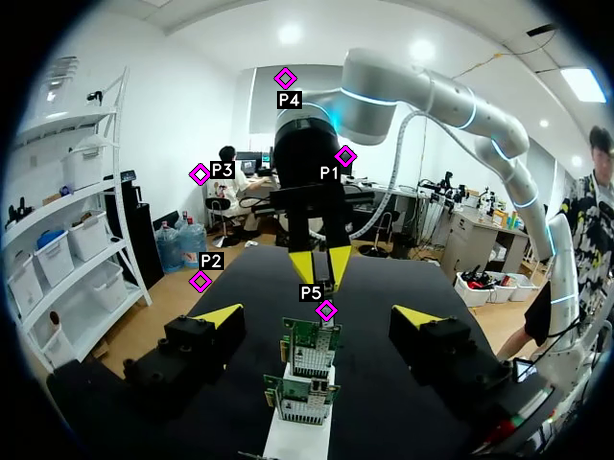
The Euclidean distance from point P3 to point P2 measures 153 centimeters.
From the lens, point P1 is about 251 centimeters away.
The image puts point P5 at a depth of 20 centimeters.
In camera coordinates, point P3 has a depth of 232 centimeters.
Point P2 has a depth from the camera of 156 centimeters.
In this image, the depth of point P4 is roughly 234 centimeters.
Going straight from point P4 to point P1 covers 159 centimeters.
